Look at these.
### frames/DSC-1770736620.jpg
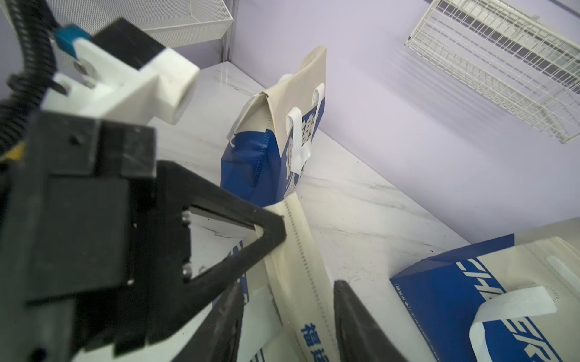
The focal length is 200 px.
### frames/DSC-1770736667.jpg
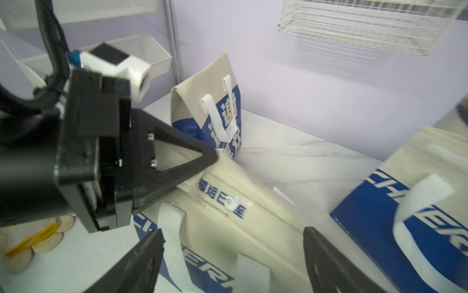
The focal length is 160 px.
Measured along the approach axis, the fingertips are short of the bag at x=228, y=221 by 0.033 m.
